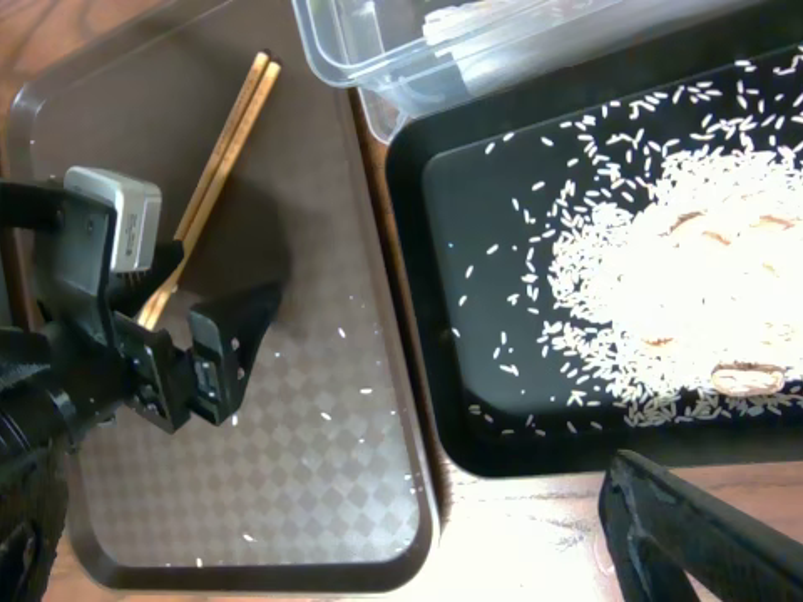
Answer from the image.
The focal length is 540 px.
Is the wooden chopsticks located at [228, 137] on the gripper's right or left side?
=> Left
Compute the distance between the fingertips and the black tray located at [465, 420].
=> ~0.23 m
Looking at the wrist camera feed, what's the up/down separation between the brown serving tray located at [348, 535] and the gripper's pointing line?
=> 0.21 m down
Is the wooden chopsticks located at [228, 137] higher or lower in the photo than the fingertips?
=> Higher
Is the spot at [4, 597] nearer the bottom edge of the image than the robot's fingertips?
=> Yes
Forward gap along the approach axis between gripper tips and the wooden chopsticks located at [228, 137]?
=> ~0.31 m
